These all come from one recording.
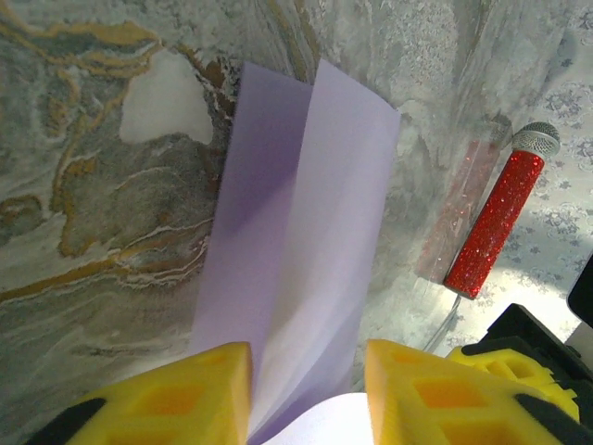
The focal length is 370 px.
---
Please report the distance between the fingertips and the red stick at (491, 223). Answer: About 15.7 in.
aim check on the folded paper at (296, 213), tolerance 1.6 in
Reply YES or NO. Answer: YES.
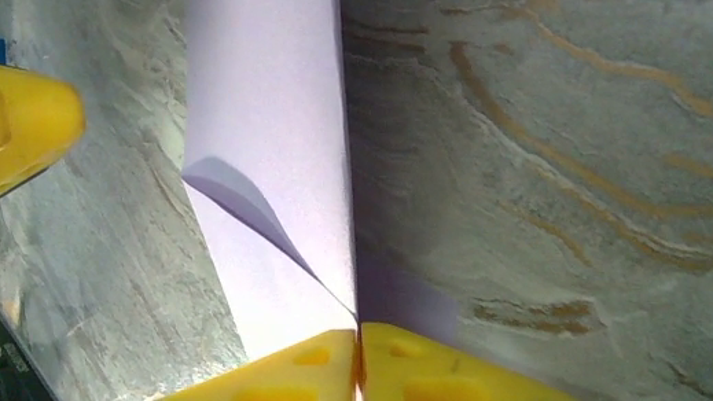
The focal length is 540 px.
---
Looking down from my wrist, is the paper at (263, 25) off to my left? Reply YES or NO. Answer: YES.
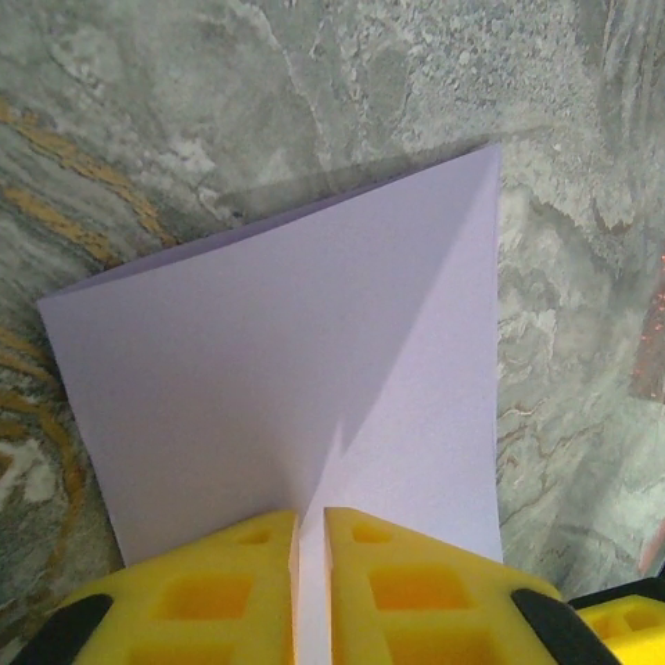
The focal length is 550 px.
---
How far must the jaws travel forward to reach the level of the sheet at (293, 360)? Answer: About 0.3 in.
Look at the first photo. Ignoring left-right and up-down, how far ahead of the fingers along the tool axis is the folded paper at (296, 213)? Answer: About 1.3 in.
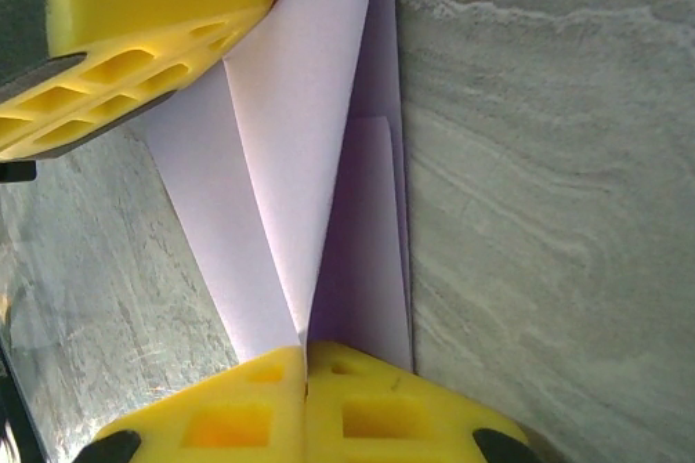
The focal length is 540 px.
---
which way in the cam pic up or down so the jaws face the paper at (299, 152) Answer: Up.
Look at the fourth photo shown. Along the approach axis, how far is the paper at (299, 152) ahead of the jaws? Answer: About 0.8 in.
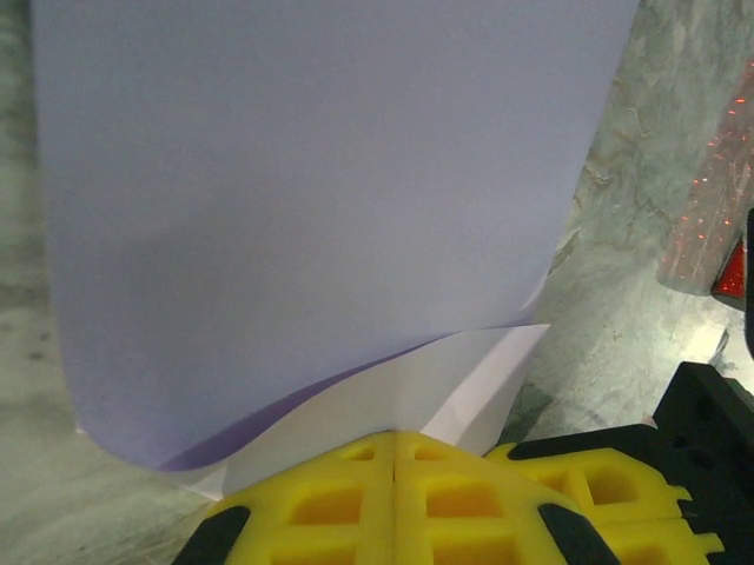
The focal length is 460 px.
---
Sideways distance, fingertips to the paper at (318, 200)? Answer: 0.4 in to the left.
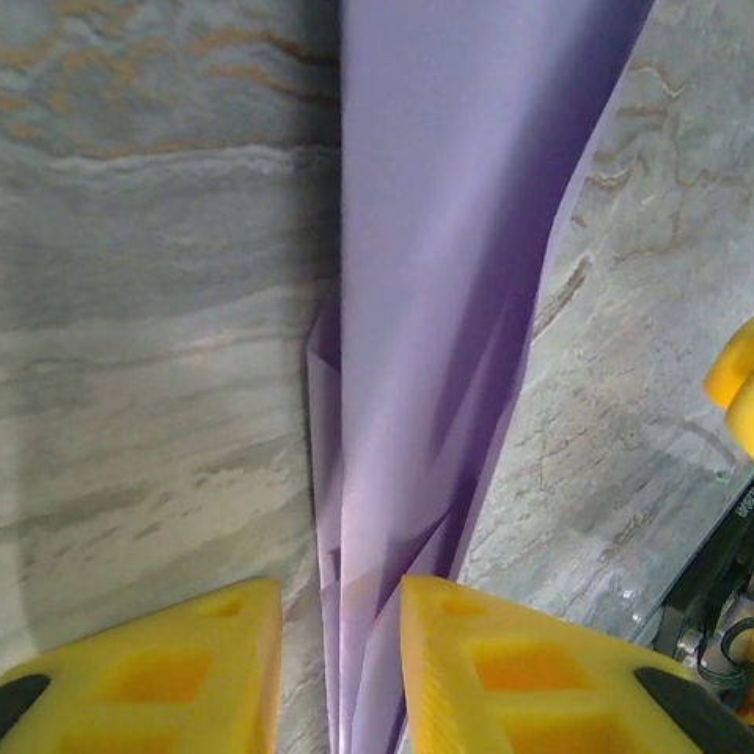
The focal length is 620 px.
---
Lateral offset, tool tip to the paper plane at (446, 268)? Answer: 0.6 in to the right.
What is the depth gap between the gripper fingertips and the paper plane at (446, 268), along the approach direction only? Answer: About 0.8 in.
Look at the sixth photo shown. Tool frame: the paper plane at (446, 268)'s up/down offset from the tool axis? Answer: 1.8 in up.
